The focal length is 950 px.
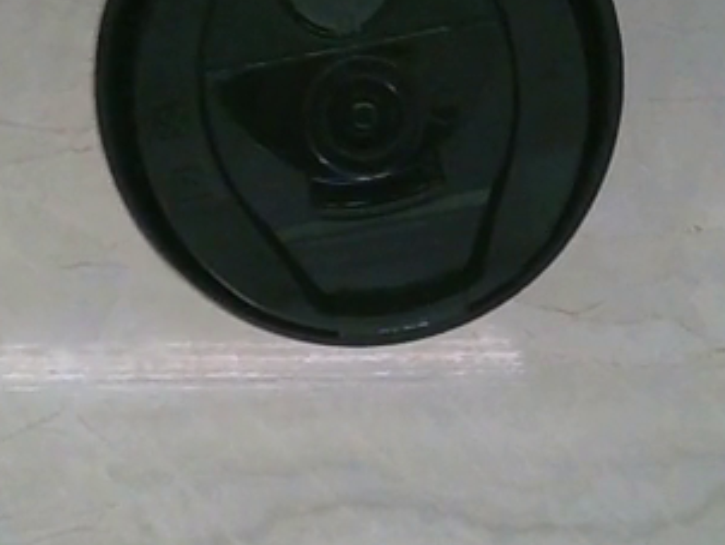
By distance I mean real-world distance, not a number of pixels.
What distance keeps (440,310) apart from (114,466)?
0.180m

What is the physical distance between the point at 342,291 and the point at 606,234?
0.148 meters

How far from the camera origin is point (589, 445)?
306mm

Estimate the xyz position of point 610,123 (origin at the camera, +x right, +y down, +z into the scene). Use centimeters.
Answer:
(4.0, -2.4, 15.4)

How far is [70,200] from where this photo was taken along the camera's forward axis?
0.899 ft

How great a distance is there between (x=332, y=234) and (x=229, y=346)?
0.473ft

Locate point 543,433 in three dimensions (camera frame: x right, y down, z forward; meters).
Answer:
(0.059, 0.052, 0.304)

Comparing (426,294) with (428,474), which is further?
(428,474)

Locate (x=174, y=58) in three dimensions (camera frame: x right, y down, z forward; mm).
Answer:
(-28, -32, 145)

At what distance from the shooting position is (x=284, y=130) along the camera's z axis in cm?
14.9

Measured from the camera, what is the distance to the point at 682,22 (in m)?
0.264

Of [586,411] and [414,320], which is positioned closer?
[414,320]

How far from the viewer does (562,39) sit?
14.6 centimetres

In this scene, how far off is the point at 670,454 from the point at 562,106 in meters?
0.196

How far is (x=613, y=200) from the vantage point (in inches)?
11.03

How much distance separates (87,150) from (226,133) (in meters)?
0.134

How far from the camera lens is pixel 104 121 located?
0.156 m

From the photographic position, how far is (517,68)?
14.6cm

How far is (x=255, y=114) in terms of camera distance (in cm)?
14.8

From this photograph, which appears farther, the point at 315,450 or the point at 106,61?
the point at 315,450
